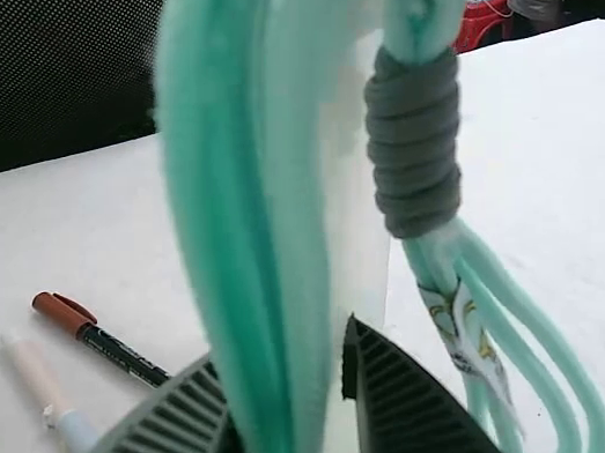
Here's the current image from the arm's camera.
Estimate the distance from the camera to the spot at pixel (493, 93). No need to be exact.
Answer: Estimated at 47 cm.
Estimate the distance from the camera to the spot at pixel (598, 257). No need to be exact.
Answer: Estimated at 32 cm.
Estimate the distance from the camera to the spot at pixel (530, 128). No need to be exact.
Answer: Estimated at 43 cm.
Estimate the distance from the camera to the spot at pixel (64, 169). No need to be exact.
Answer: Estimated at 45 cm.
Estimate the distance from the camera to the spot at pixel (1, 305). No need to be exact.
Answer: Estimated at 34 cm.
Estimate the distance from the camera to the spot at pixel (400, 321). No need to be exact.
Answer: Estimated at 29 cm.
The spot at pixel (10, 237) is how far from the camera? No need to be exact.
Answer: Around 39 cm.
